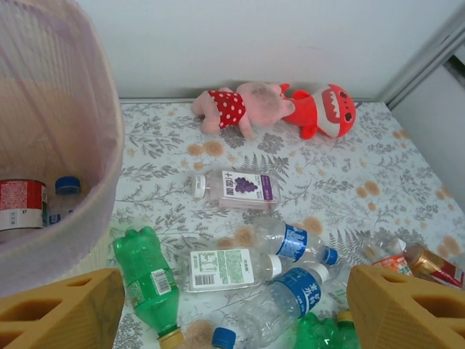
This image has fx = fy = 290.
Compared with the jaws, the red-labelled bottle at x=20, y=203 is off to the left.
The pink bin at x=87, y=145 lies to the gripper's left.
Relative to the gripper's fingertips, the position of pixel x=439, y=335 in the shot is lower.
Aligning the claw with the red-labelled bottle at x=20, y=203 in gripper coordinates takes 263 millimetres left and 111 millimetres down.
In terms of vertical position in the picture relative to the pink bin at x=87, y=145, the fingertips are further down.
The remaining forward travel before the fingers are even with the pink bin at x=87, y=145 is 274 millimetres.
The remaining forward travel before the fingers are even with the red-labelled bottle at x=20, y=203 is 229 millimetres.
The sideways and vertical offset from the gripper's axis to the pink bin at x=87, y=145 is 187 millimetres left and 51 millimetres down.
